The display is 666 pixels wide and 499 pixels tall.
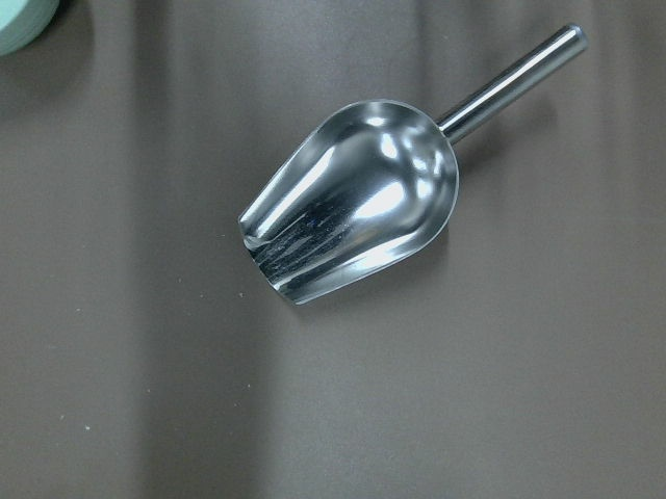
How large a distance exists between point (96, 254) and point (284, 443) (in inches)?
7.26

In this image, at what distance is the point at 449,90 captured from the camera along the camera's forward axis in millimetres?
323

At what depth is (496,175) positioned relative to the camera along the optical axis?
322 millimetres

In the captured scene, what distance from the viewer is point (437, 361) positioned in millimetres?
324

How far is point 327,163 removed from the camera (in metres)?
0.296

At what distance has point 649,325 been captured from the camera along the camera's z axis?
318 mm

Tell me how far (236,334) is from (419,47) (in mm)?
231

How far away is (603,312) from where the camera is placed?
1.048 feet

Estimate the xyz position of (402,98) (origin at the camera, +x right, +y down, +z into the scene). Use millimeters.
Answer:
(46, -101, 324)

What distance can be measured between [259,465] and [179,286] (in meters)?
0.135

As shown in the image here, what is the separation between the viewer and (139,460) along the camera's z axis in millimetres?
333

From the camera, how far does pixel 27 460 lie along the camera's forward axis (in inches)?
13.26

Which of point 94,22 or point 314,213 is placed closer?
point 314,213

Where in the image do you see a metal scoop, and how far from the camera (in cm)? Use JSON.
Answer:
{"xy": [354, 203], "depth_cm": 30.0}

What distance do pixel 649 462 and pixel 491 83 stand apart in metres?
0.269

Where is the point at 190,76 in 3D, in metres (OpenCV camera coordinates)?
(-0.098, -0.118, 0.331)
